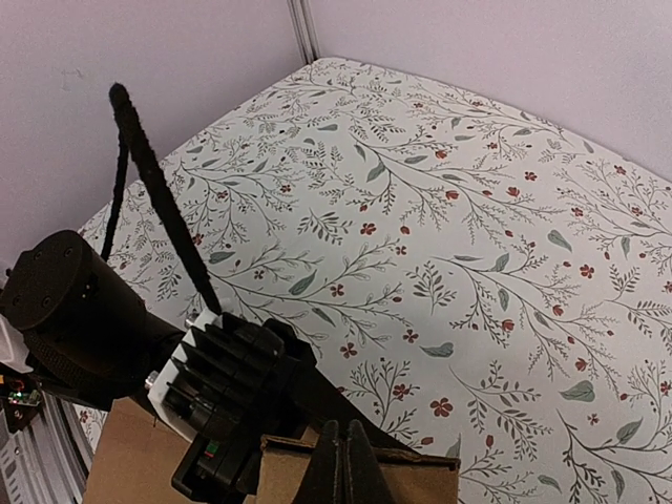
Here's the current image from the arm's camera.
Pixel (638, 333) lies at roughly 24.8 cm from the camera.
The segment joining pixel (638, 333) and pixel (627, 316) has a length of 2.1 cm.
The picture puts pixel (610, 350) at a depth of 24.8 cm.
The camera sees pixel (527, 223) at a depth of 34.7 cm.
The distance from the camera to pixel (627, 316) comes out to 26.0 cm.
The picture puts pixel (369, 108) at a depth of 52.7 cm.
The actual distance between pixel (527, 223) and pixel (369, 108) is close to 30.4 cm.
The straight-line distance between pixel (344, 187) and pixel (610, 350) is 33.9 cm.
